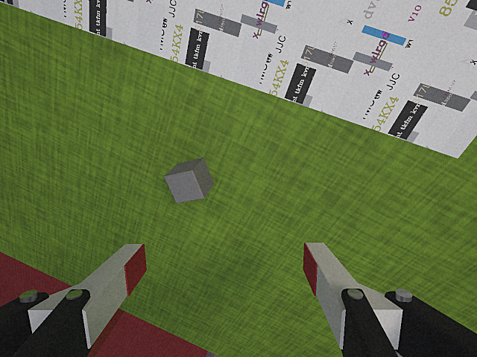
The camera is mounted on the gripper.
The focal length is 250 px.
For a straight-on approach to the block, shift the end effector 2.2 centimeters left and 3.2 centimeters up.
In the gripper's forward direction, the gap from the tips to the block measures 2.8 centimeters.
